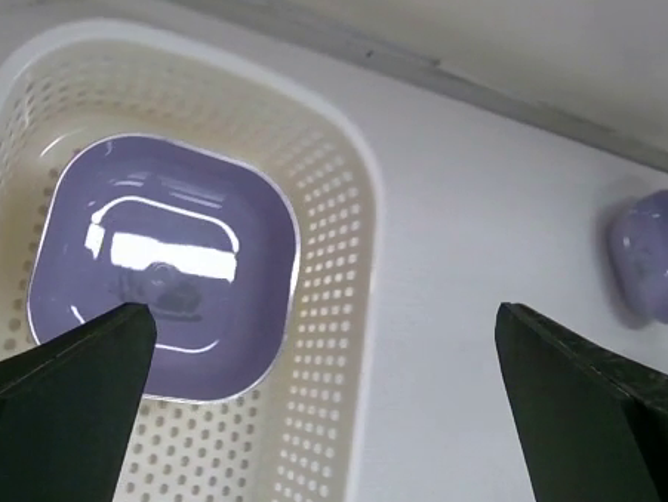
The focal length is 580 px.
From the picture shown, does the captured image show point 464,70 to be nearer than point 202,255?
No

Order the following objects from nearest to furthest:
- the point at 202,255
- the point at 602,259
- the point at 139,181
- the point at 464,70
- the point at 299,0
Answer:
the point at 139,181 < the point at 202,255 < the point at 299,0 < the point at 464,70 < the point at 602,259

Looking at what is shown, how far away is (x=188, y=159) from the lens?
0.335m

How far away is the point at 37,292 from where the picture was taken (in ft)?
0.938

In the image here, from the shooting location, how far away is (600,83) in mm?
583

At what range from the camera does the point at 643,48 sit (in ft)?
1.677

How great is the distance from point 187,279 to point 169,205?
45 millimetres

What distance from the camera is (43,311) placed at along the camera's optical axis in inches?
11.33

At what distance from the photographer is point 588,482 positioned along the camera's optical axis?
9.5cm

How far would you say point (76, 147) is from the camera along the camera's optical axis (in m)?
0.373

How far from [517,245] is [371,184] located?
0.803ft

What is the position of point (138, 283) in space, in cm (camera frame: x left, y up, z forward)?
(11.2, -1.9, 33.3)

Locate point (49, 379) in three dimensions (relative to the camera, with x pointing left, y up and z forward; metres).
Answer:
(0.049, -0.022, 0.100)

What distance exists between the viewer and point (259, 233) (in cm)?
36.2

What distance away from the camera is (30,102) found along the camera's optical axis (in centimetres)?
31.9

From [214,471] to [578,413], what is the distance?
1.110 feet

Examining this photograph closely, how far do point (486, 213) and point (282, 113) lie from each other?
0.260 m

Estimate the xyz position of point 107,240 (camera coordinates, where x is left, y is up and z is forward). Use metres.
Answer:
(0.125, 0.006, 0.320)

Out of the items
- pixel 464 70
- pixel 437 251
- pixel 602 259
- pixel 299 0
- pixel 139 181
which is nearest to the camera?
pixel 139 181

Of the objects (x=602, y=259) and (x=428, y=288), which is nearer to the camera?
(x=428, y=288)

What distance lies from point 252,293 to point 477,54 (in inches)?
13.26

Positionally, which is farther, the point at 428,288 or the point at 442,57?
the point at 442,57

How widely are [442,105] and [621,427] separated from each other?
495mm
